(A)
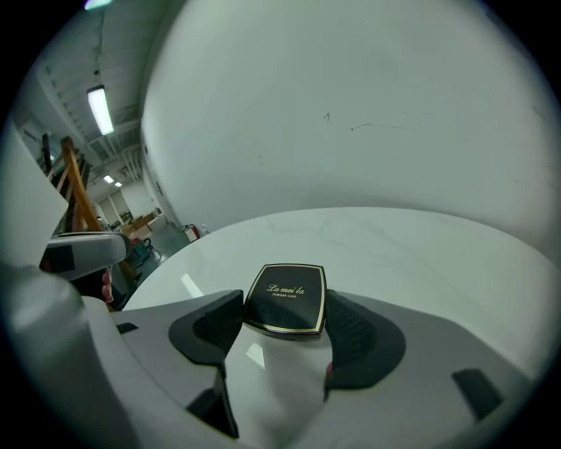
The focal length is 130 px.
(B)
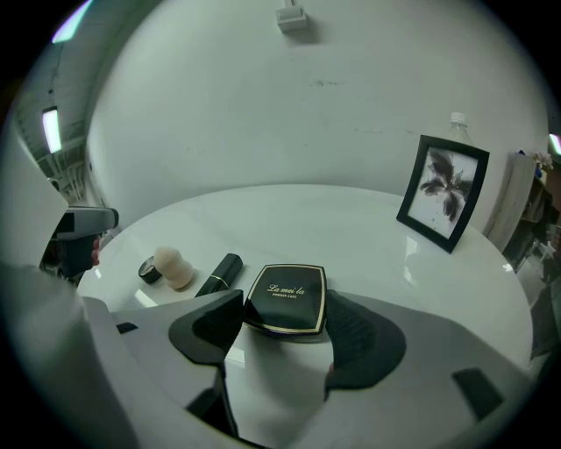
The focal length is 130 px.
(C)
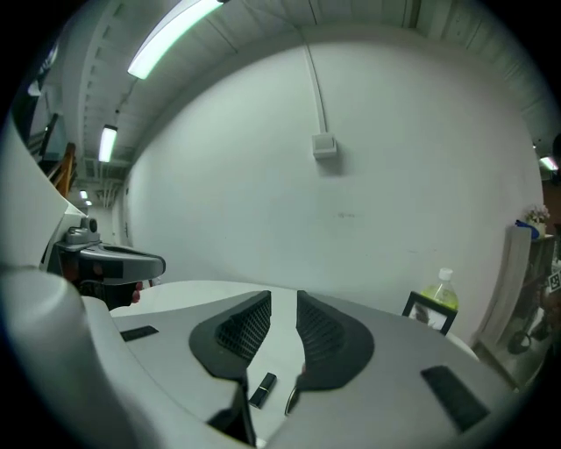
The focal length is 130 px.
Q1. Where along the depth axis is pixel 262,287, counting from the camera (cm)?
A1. 57.6

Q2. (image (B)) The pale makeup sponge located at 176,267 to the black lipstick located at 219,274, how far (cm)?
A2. 5.9

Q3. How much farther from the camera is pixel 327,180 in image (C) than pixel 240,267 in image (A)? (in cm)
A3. 27.6

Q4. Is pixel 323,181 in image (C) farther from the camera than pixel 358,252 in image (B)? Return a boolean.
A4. true

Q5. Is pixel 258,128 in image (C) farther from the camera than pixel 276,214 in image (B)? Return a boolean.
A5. true

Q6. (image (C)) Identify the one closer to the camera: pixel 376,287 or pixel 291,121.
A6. pixel 376,287

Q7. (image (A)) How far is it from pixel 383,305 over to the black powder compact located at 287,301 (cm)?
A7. 6.3

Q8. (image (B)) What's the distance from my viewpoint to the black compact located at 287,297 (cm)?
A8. 9.2

